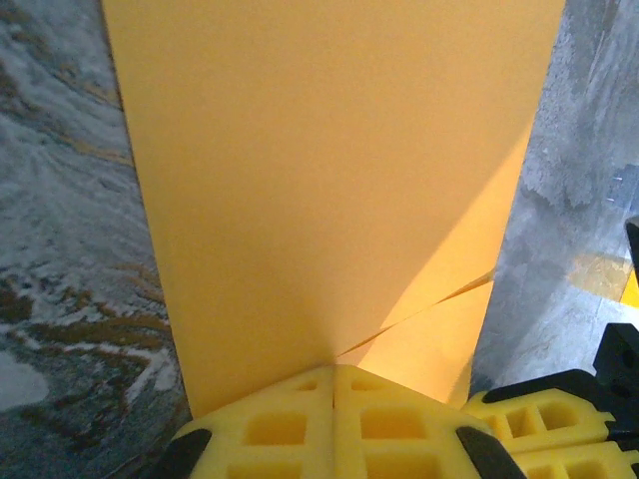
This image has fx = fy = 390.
[request] Straight-line distance, gripper fingertips to the sheet at x=329, y=180? Reply in plain English.
[reply] 50 mm.
